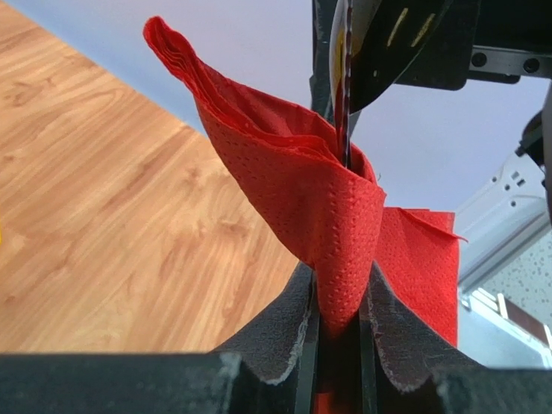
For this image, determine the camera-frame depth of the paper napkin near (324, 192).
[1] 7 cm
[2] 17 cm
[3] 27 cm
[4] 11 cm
[4] 11 cm
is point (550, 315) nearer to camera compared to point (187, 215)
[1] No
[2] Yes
[1] No
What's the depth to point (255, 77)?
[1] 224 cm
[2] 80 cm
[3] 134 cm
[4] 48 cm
[2] 80 cm
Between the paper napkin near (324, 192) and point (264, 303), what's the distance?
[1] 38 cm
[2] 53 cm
[2] 53 cm
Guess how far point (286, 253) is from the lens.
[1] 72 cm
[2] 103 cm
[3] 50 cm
[1] 72 cm
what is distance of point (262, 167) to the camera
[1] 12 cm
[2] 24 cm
[1] 12 cm
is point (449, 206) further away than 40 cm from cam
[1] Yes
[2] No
[1] Yes
